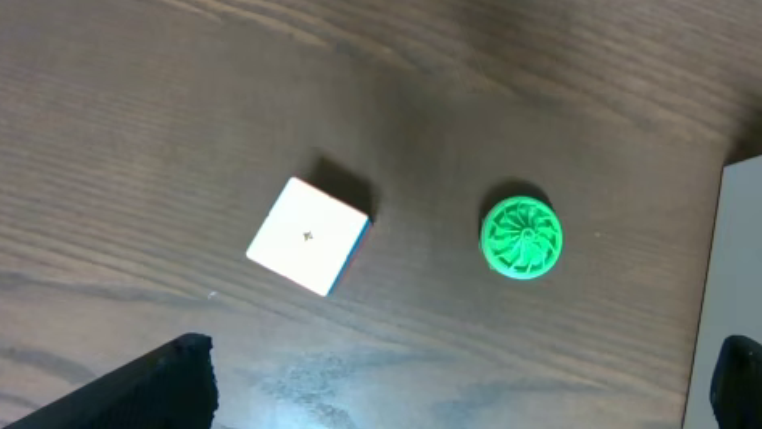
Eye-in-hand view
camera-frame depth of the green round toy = 327 mm.
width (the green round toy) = 51 mm.
